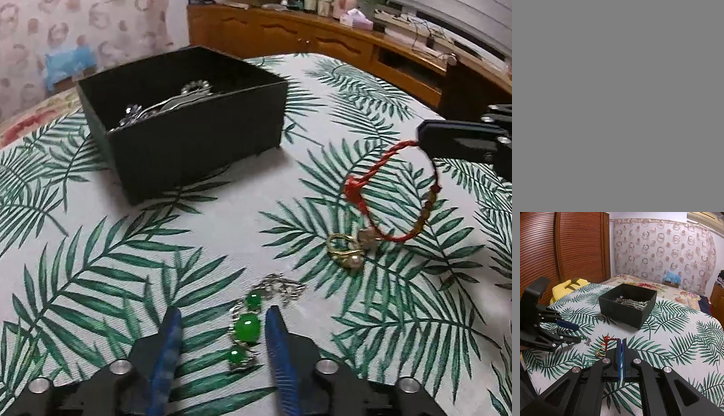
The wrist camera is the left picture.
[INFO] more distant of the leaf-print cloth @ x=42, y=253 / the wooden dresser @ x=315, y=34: The wooden dresser
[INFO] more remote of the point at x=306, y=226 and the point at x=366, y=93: The point at x=366, y=93
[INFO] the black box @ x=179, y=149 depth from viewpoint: 16.2 centimetres
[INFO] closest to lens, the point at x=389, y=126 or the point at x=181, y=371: The point at x=181, y=371
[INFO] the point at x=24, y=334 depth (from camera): 10.0 centimetres
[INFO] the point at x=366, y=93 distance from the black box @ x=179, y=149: 29.4 centimetres
